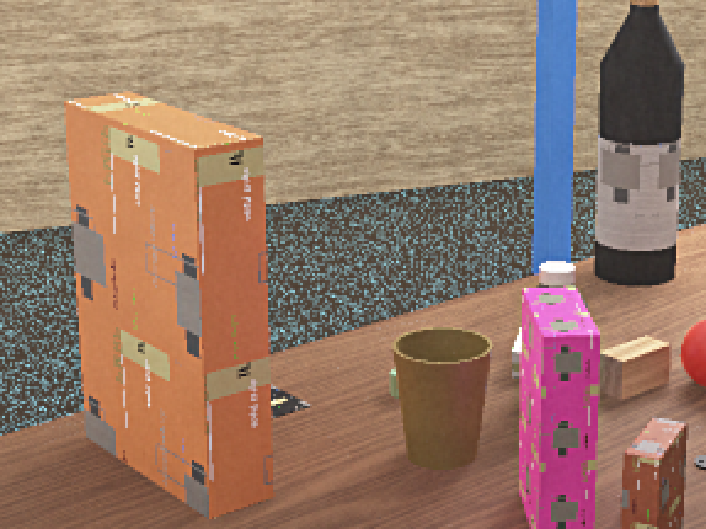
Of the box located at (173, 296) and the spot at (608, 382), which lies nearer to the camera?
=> box located at (173, 296)
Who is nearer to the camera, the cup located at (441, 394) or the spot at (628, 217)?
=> cup located at (441, 394)
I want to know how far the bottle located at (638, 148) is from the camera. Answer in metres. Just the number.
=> 1.68
